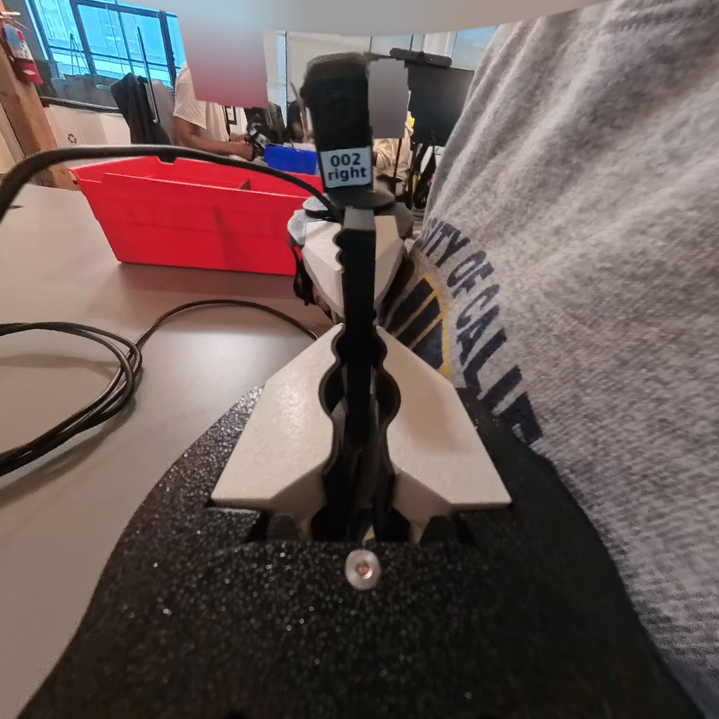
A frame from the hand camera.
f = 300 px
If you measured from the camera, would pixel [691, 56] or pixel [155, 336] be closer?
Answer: Pixel [691, 56].
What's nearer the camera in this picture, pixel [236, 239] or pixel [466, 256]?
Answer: Pixel [466, 256].
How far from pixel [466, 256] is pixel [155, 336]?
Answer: Roughly 26.9 centimeters.
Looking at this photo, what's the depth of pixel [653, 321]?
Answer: Roughly 6.3 centimeters.
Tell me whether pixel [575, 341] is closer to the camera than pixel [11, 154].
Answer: Yes.
